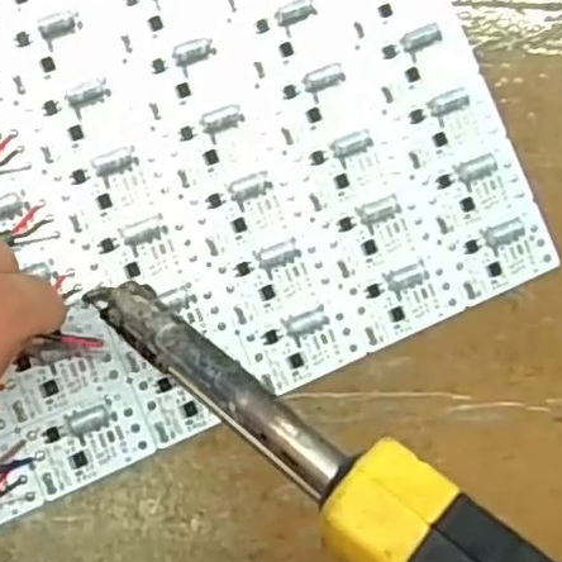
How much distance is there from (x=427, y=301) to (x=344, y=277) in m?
0.032

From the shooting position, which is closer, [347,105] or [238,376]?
[238,376]

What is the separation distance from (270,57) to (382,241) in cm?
7.8

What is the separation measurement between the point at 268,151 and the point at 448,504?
0.438 ft

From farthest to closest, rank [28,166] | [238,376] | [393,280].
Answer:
[393,280]
[28,166]
[238,376]

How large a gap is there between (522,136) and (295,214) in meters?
0.093

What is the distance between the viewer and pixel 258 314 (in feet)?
0.899

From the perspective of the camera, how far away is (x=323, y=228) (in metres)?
0.277

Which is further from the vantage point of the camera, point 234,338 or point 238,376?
point 234,338

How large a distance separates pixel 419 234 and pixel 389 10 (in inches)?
3.27

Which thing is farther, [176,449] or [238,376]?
[176,449]

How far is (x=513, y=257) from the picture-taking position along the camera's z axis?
29.4 cm

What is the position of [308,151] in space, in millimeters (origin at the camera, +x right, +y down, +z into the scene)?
(9, -47, 275)

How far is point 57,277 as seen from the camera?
0.849ft

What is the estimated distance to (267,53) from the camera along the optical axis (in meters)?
0.270

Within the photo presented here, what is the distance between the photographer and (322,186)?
277 mm

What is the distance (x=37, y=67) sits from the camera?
0.253 m

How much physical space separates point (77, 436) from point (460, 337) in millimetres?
140

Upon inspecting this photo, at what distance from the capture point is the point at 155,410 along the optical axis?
268 millimetres

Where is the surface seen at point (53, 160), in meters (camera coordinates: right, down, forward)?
(-0.078, -0.042, 0.256)

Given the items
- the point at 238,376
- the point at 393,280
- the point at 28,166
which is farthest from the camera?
the point at 393,280

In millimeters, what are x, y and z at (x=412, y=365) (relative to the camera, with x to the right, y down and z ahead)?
(46, 29, 289)

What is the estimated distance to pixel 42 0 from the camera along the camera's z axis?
252 millimetres
